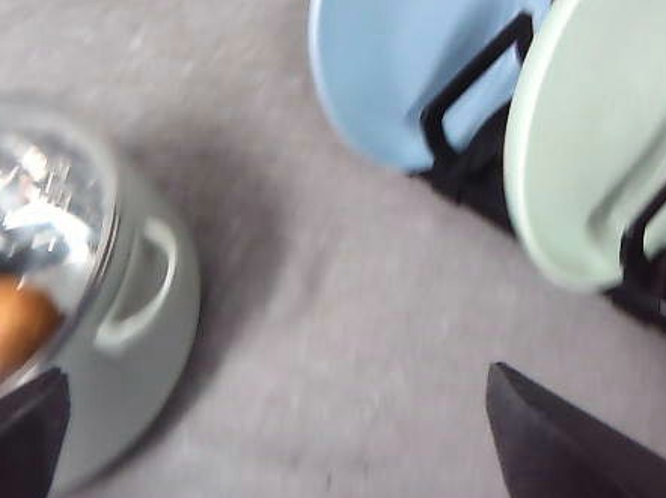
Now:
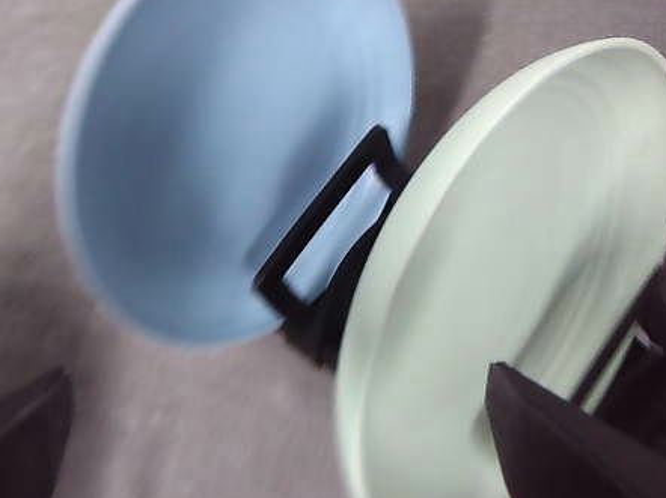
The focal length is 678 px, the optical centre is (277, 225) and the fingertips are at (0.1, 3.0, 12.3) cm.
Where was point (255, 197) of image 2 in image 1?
[422, 66]
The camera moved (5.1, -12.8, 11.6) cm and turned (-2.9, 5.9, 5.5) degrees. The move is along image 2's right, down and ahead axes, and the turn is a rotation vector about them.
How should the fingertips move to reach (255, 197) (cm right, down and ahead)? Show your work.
Same point in image 1: (422, 66)
Lens distortion: small
Without the rotation = (422, 66) rotated by (2.9, -5.9, -5.5) degrees = (334, 22)
Disparity in y = 22 - 197 = -175 px
Pixels from centre = 22 - 225 = -203 px
Depth = (focal length * move down - pixels from centre * move ahead) / disparity = (678 * (-12.8) - (-203) * 11.6) / (-175) = (-8678.4 - (-2354.8)) / (-175) = -6323.6 / (-175) = 36.1 cm
Right of the camera = (x - centre x) * depth / focal length = (255 - 277) * 36.1 / 678 = -1.2 cm
Down from the camera = (y - centre y) * depth / focal length = (197 - 225) * 36.1 / 678 = -1.5 cm
From the fingertips = (right, down, depth) - fingertips = (-1.2, -1.5, 36.1) - (0.1, 3.0, 12.3) = (-1.3, -4.5, 23.8) cm
Between the fingers? no
